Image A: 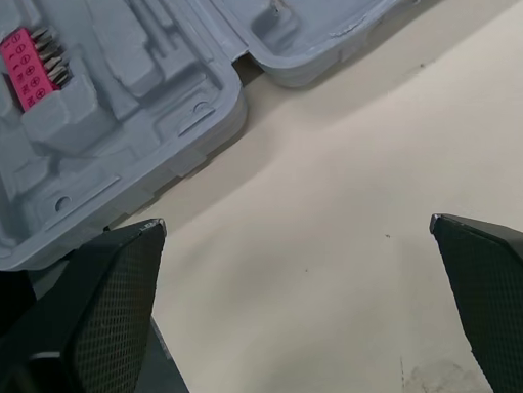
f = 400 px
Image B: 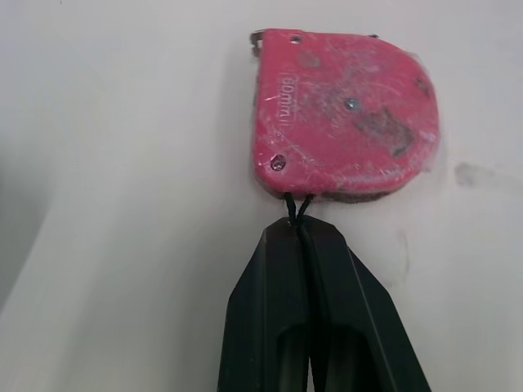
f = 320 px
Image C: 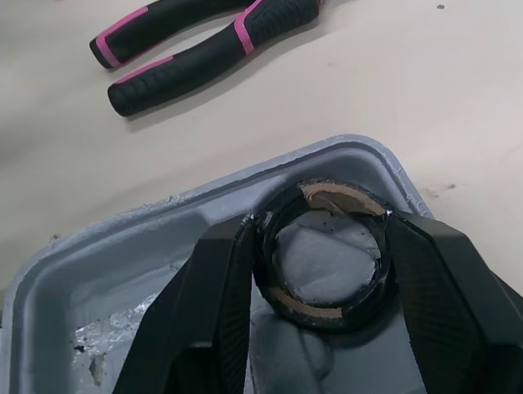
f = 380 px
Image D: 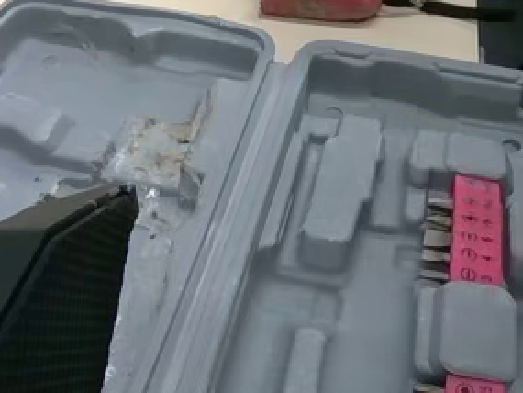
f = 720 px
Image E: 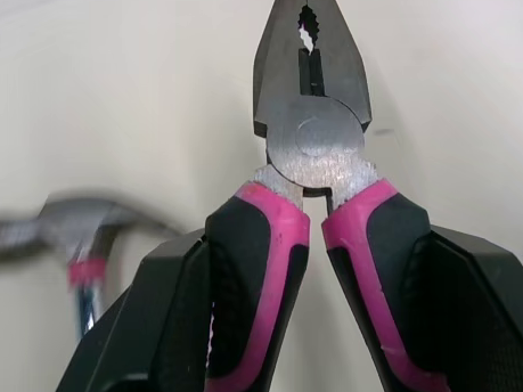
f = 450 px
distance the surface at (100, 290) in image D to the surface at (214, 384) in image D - 120 mm
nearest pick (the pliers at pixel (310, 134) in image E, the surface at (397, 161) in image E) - the pliers at pixel (310, 134) in image E
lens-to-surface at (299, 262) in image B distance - 70 mm
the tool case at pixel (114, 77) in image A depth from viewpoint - 167 mm
